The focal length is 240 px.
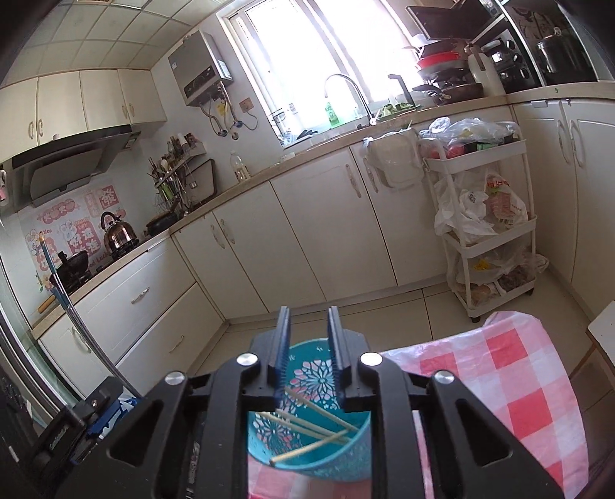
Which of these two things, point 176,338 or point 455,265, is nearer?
point 455,265

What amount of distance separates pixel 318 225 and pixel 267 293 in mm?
510

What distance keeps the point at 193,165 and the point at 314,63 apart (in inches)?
44.68

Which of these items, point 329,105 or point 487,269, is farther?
point 329,105

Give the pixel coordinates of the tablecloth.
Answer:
[500,384]

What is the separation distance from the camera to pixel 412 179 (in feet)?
2.438

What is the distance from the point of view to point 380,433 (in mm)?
46

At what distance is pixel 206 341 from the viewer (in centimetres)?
130.2

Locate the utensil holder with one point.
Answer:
(308, 430)

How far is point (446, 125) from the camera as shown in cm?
54.8

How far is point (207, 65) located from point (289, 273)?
150.7cm

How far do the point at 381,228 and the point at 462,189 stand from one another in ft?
1.288

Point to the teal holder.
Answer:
(308, 457)

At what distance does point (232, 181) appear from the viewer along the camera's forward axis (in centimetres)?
156.4

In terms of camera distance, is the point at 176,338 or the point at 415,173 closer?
the point at 415,173

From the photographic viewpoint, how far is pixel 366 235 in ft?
3.286

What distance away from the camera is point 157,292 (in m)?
1.105

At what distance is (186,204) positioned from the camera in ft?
5.132

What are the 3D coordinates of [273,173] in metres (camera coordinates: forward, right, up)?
(0.988, -0.148, 0.332)

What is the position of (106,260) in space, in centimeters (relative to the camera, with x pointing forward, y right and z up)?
(120.7, -139.3, -6.4)
